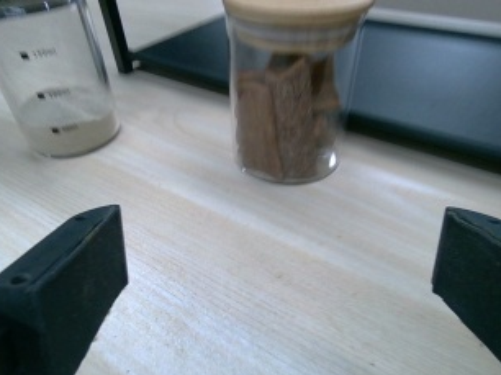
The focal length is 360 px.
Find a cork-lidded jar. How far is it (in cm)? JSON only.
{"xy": [292, 36], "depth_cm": 14.3}
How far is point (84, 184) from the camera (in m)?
0.20
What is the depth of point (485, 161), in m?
0.20
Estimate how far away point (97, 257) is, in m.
0.08
